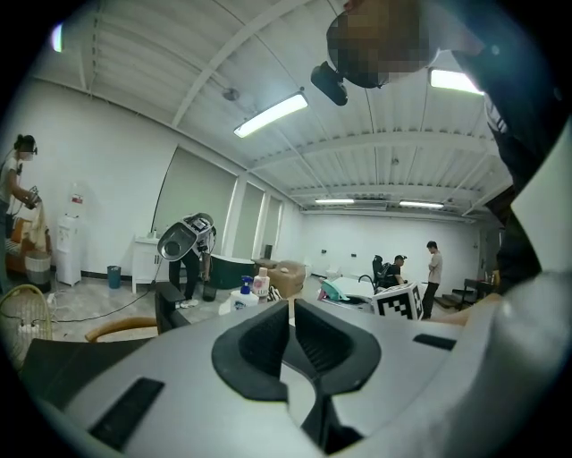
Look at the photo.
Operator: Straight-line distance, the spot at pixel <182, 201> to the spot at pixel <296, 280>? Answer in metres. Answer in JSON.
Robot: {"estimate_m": 2.74}
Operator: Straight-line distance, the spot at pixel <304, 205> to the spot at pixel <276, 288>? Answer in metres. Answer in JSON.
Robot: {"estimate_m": 3.04}
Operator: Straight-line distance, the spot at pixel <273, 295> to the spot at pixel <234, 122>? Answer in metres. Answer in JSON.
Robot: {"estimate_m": 2.63}
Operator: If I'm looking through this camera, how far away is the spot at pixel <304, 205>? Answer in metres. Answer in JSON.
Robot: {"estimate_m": 4.67}
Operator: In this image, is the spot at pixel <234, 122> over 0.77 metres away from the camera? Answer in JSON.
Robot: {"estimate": true}
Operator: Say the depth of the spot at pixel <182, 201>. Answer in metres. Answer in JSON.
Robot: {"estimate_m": 2.14}
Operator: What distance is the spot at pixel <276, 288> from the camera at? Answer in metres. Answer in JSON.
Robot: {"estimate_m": 2.56}
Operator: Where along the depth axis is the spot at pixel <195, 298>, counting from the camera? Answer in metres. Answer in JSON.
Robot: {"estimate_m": 1.72}
